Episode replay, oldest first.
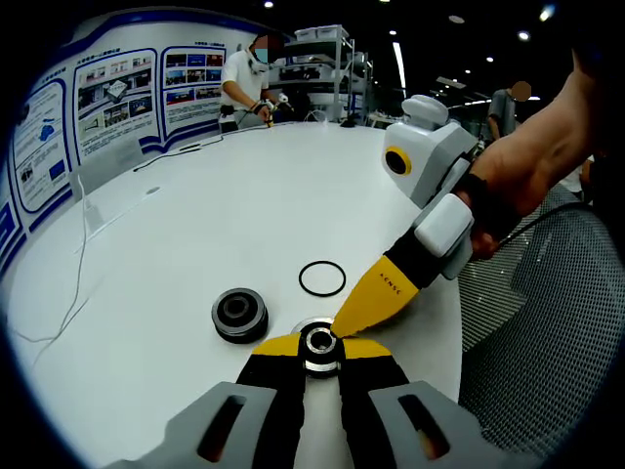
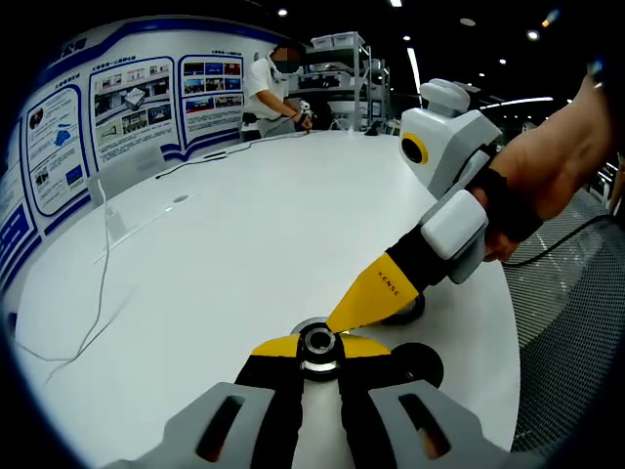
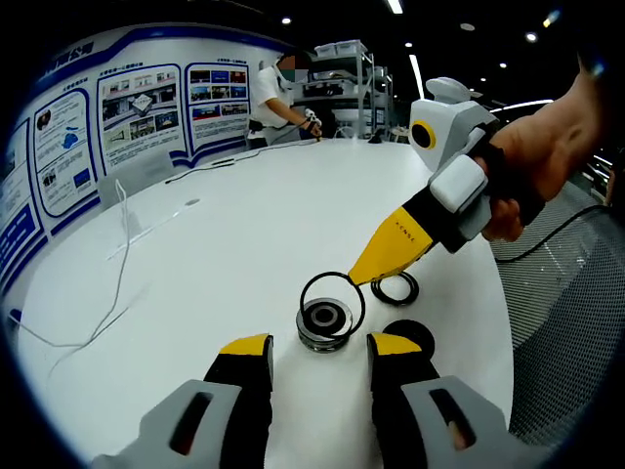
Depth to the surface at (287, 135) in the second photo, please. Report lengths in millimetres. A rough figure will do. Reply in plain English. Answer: 1349 millimetres from the camera.
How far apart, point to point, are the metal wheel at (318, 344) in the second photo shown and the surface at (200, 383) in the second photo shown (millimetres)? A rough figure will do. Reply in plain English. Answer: roughly 94 millimetres
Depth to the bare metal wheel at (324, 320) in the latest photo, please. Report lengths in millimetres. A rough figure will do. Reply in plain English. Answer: 144 millimetres from the camera.
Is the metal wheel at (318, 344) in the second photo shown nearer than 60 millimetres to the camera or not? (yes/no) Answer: no
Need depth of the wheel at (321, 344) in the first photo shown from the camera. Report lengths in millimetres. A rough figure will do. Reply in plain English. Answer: The camera is 123 millimetres from the wheel at (321, 344) in the first photo shown.
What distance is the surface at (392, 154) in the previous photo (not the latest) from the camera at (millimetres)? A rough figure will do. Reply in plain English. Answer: It's about 728 millimetres away.
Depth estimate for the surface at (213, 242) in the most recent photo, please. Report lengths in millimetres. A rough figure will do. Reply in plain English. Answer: Its depth is about 277 millimetres.
